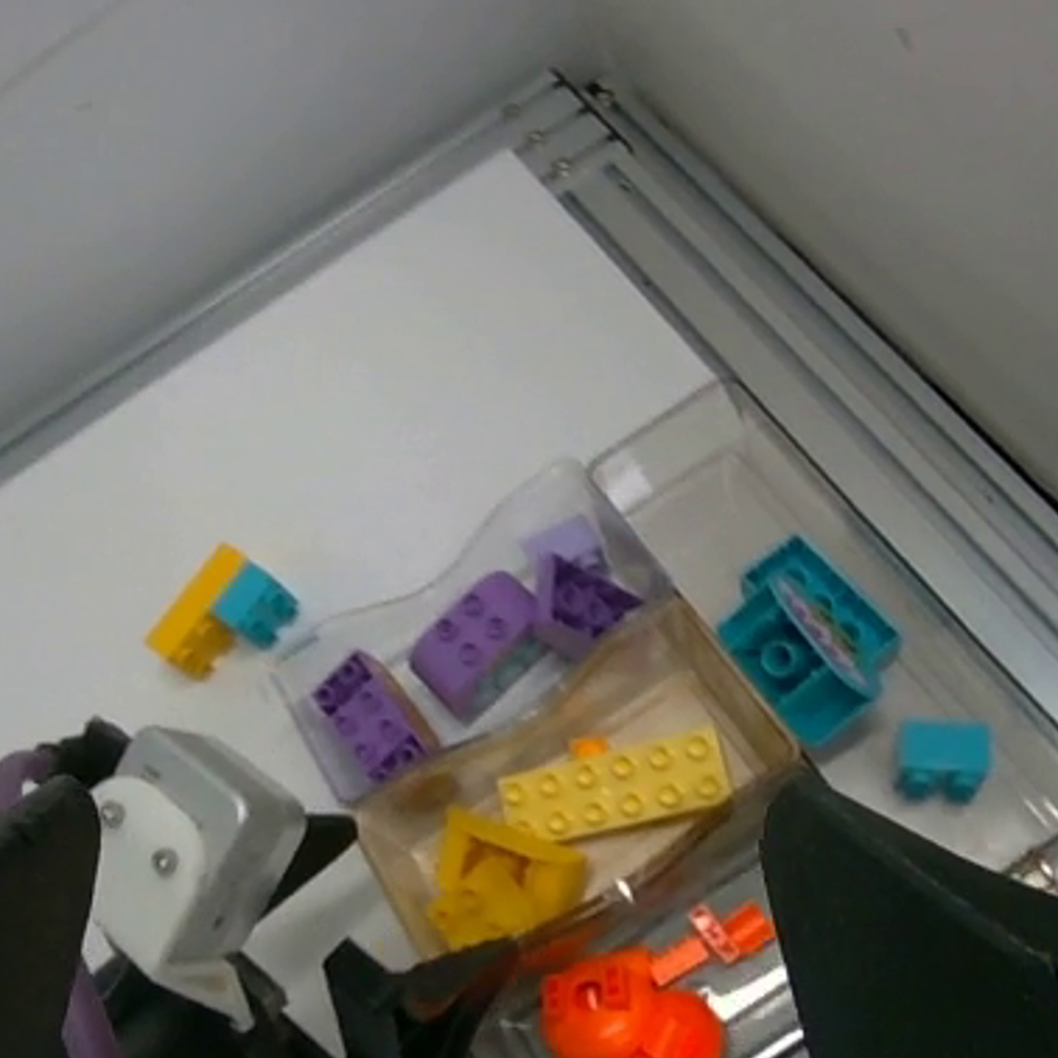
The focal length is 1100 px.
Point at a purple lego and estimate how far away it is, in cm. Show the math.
Pixel: (480, 647)
Edges: (435, 691), (530, 596)
Apparent span = √((530 - 435)² + (691 - 596)²) = 134 px
Physical span ≈ 5.8 cm
Distance = focal length × physical span / apparent span = 1100 × 5.8 / 134 = 47.6 cm
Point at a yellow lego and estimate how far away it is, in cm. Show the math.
Pixel: (625, 787)
Edges: (505, 816), (722, 764)
Apparent span = √((722 - 505)² + (816 - 764)²) = 223 px
Physical span ≈ 9.3 cm
Distance = focal length × physical span / apparent span = 1100 × 9.3 / 223 = 45.9 cm
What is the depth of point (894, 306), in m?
0.531
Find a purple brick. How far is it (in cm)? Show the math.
Pixel: (382, 731)
Edges: (342, 741), (400, 697)
Apparent span = √((400 - 342)² + (741 - 697)²) = 73 px
Physical span ≈ 3.3 cm
Distance = focal length × physical span / apparent span = 1100 × 3.3 / 73 = 49.7 cm
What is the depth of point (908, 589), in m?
0.469
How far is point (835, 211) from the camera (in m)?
0.529
